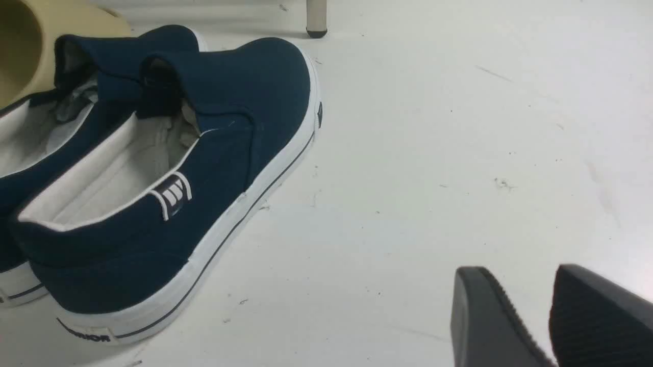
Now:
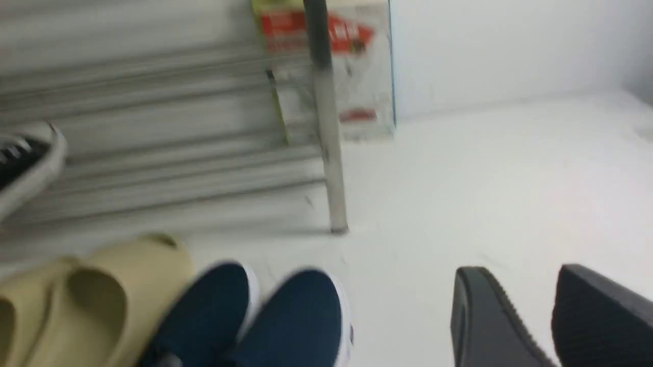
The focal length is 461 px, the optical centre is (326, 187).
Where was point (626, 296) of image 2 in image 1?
on the gripper
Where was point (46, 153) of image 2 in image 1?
out of view
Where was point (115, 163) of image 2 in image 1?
out of view
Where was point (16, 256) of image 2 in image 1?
out of view
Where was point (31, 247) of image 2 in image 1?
out of view
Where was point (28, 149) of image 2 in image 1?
out of view
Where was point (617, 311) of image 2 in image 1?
on the gripper
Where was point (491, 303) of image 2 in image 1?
on the gripper
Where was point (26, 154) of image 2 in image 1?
out of view
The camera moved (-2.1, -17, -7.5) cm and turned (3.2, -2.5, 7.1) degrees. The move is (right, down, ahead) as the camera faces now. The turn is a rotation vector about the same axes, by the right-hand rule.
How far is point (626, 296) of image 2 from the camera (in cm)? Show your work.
Match in image 1: it moves with the camera, so can't triangulate
Depth ≈ 9.9 cm
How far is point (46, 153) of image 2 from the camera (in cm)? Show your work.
Match in image 1: out of view, so can't triangulate
Depth ≈ 48.3 cm
